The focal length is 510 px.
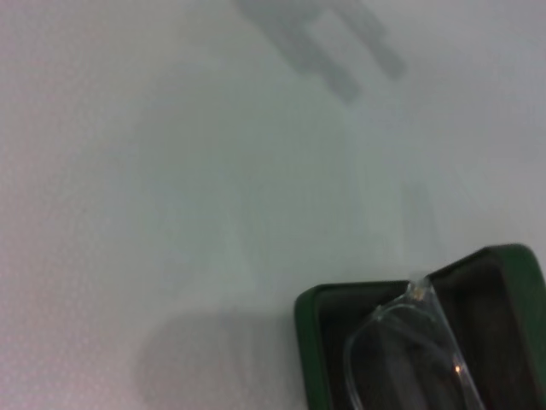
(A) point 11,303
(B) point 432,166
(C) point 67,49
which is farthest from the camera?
(B) point 432,166

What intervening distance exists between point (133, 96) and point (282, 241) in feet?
0.34

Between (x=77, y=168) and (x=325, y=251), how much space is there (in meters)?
0.13

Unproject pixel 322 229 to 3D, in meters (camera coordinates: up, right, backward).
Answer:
(-0.012, 0.023, -0.278)

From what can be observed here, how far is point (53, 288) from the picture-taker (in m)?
0.20

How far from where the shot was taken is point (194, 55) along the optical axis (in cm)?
28.1

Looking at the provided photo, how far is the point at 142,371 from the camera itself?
210 mm

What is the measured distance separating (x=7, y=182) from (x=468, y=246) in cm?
26.0

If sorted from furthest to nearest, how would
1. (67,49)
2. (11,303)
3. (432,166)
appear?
(432,166), (67,49), (11,303)

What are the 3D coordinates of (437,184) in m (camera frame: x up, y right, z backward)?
(0.014, 0.102, -0.333)

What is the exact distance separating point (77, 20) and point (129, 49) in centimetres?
2.7

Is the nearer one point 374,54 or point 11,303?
point 11,303

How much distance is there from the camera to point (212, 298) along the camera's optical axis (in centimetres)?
23.5

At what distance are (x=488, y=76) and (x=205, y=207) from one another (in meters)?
0.27

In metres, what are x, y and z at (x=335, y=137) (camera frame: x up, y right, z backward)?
(0.041, 0.034, -0.309)

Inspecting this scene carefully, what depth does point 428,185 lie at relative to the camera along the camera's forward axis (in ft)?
1.08

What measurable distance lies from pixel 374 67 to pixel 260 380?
218mm

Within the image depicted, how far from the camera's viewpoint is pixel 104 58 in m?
0.25

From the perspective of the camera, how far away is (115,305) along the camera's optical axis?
214 millimetres

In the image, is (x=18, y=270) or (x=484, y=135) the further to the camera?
(x=484, y=135)

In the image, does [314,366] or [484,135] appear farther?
[484,135]

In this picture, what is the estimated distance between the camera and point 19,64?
0.23 metres

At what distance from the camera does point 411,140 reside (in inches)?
13.33
